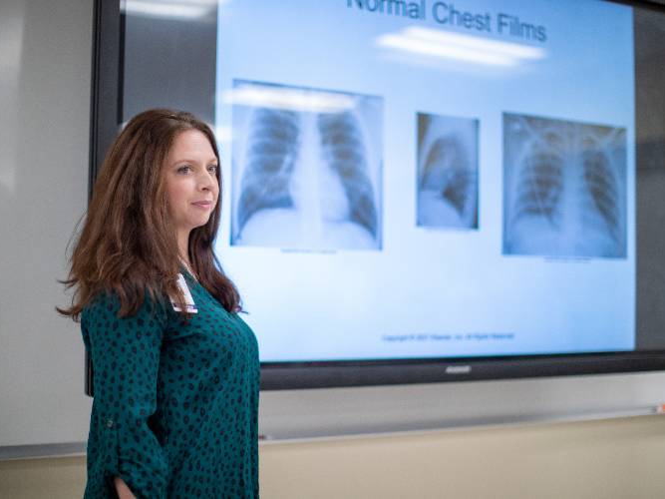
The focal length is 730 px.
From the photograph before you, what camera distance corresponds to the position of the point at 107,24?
68.9 inches

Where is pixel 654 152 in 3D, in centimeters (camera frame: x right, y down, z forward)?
(112, -34, 255)

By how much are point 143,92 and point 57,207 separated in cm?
37

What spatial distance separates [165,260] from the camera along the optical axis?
4.06ft

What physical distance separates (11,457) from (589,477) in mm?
1881

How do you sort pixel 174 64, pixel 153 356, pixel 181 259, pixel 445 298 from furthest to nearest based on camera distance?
pixel 445 298 → pixel 174 64 → pixel 181 259 → pixel 153 356

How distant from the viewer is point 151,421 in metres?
1.24

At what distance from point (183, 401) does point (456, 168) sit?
1.30 m

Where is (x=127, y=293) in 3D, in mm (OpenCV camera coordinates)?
(-326, 71, 1167)

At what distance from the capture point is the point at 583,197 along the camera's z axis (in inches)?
96.8

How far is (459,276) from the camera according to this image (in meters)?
2.26

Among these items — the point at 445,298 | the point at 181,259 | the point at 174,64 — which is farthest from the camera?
the point at 445,298

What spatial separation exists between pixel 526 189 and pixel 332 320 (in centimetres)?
81

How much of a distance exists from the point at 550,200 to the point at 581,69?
18.5 inches

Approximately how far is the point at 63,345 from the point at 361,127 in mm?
999

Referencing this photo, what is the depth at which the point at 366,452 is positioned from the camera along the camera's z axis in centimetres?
221

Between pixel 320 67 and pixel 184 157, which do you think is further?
pixel 320 67

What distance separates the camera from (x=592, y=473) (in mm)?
2579

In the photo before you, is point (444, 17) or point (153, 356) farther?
point (444, 17)

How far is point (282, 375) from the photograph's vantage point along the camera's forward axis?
76.3 inches

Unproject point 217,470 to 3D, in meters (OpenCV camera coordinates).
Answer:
(-0.20, 0.39, 1.29)

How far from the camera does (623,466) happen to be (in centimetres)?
264

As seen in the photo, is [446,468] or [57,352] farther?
[446,468]
